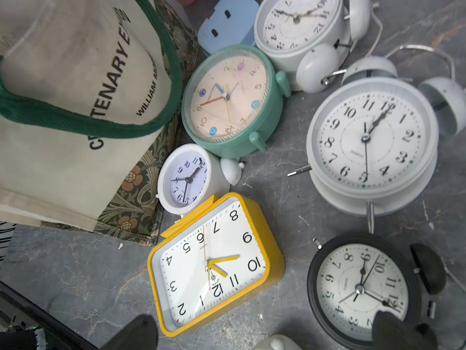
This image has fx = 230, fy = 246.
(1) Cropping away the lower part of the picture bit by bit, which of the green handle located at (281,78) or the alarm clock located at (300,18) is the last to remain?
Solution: the alarm clock
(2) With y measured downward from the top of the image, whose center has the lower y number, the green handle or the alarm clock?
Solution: the alarm clock
